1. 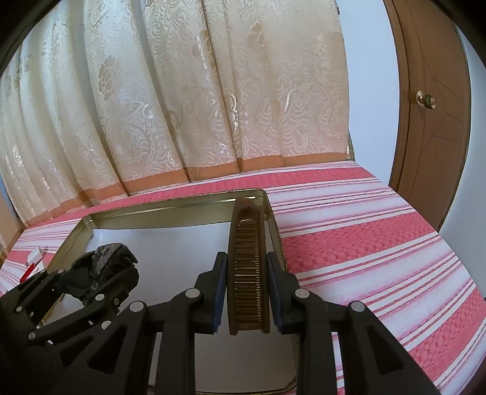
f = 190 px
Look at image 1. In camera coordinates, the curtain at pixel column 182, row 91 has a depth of 27 cm.
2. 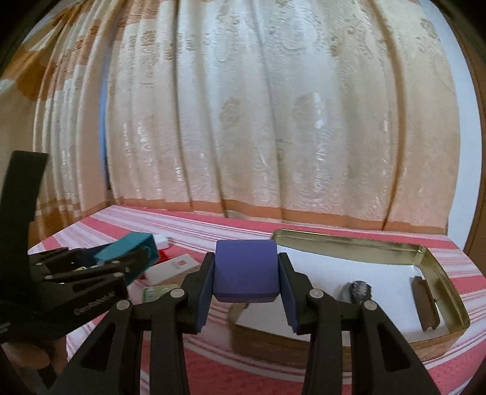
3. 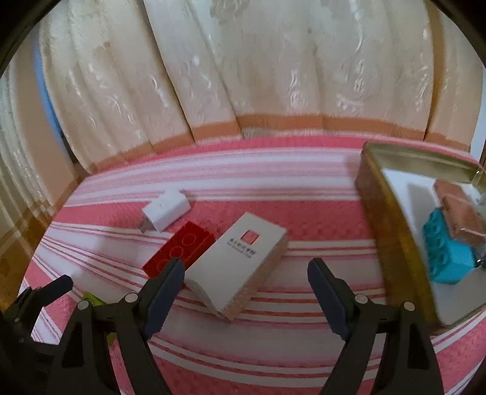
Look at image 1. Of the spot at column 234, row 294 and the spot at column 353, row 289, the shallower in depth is the spot at column 234, row 294.
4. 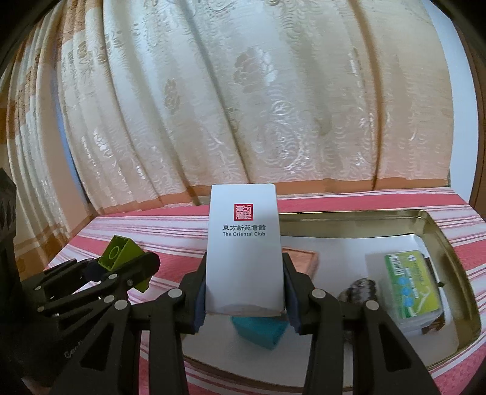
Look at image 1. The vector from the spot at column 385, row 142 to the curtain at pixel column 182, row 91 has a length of 55 cm.
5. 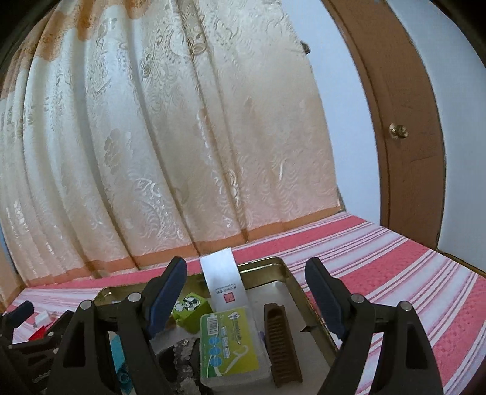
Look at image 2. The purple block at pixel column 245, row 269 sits 11 cm from the camera.
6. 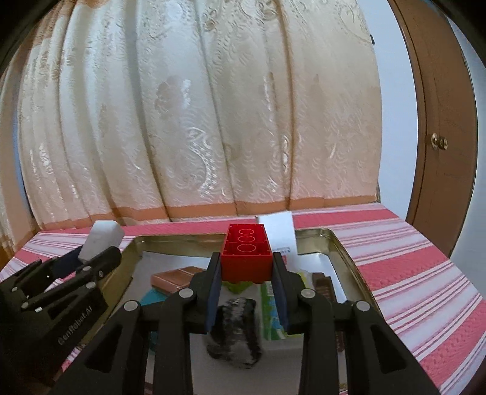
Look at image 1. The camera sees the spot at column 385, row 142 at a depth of 42 cm.
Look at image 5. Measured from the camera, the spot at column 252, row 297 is 23 cm away.
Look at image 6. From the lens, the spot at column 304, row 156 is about 34 cm away.
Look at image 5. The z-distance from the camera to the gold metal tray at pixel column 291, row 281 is 20 cm.
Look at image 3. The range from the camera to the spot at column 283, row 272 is 14 cm.
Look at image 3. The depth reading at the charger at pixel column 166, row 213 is 18 cm.
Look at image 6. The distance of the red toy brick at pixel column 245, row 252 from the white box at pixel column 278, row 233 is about 10 cm.
